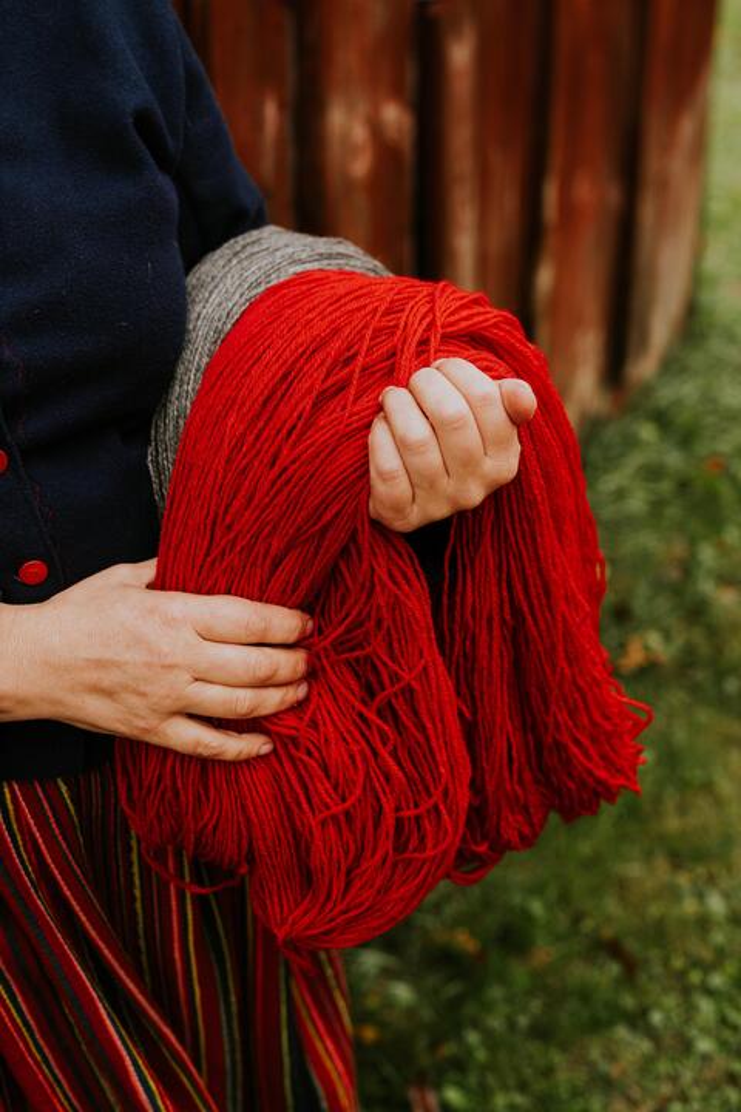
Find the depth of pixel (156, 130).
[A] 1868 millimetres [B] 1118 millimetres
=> [B]
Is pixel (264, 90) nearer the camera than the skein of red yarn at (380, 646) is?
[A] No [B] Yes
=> [A]
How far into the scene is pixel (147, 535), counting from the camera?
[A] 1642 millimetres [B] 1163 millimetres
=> [B]
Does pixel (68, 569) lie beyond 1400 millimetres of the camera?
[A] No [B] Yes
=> [A]
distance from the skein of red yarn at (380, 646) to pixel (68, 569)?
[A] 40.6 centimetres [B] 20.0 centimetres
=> [B]
